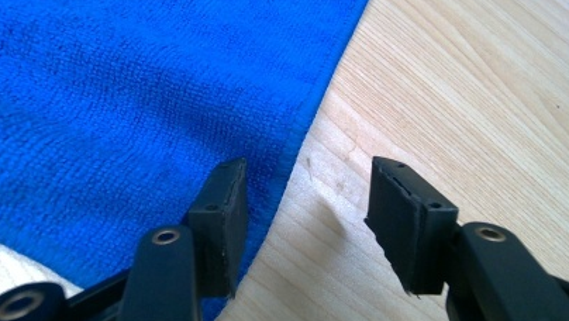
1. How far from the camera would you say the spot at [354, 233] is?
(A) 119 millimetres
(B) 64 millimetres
A
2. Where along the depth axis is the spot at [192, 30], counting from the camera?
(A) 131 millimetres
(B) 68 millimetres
A
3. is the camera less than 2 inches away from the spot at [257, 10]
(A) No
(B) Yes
A
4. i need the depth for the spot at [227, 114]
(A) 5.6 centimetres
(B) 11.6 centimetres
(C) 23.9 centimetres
B
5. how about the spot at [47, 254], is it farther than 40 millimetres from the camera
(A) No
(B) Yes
B
